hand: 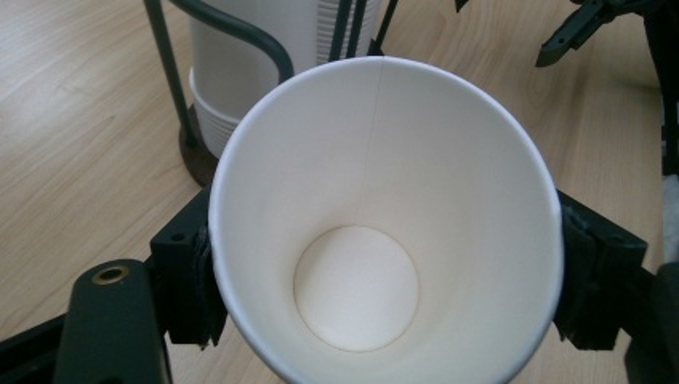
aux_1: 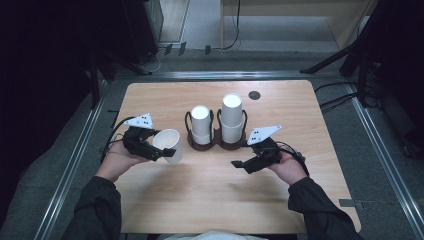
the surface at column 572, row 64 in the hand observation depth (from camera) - 37.6 cm.
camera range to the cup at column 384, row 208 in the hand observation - 12.6 cm.
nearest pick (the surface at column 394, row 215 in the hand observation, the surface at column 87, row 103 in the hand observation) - The surface at column 394, row 215 in the hand observation.
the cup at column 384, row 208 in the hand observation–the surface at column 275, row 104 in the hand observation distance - 6.2 cm.
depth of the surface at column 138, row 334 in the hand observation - 5.0 cm.
